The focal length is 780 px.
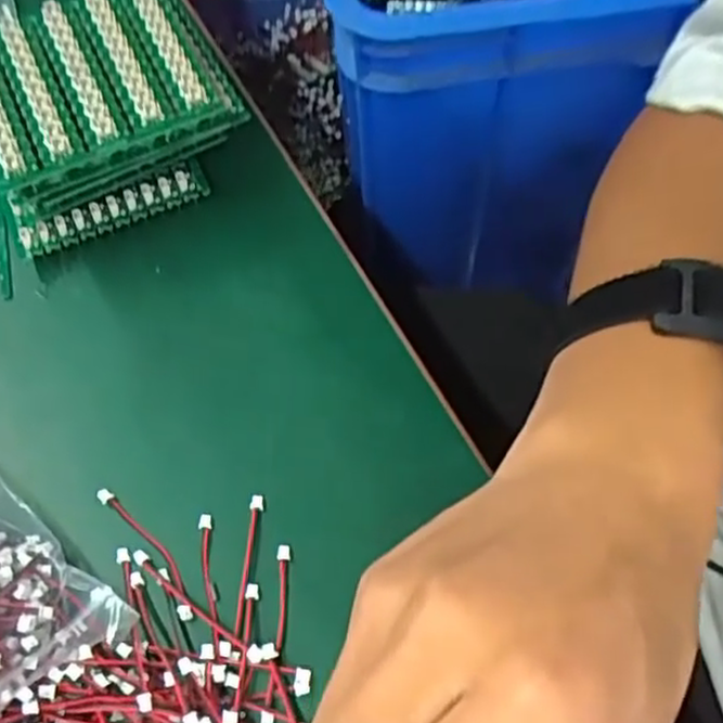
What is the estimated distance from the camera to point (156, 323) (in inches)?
12.27

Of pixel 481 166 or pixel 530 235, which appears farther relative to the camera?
pixel 530 235

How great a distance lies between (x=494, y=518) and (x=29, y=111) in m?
0.23

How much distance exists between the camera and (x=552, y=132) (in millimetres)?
520

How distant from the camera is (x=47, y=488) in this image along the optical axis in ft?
0.91

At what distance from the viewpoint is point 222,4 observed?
960 millimetres

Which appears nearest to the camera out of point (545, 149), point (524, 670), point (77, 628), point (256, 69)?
point (524, 670)

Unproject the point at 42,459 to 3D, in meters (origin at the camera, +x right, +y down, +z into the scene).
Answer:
(-0.120, 0.037, 0.283)

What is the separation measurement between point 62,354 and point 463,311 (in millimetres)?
273

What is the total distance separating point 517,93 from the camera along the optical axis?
49.1cm

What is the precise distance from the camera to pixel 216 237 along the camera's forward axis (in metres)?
0.33

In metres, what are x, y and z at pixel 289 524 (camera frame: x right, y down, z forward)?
(-0.025, 0.057, 0.269)

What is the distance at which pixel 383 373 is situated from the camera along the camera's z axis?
11.81 inches

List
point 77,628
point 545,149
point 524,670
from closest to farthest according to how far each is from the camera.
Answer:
point 524,670
point 77,628
point 545,149

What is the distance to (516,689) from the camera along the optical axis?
0.15 m

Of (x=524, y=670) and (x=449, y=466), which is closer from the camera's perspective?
(x=524, y=670)

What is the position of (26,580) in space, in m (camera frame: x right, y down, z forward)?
(-0.110, 0.072, 0.242)

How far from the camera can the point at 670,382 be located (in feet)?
0.74

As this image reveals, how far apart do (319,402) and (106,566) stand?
0.10 m

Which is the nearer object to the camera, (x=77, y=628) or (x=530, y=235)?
(x=77, y=628)

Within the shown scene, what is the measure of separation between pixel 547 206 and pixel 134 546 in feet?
1.34

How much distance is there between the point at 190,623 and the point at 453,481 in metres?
0.10

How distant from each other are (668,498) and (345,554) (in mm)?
109
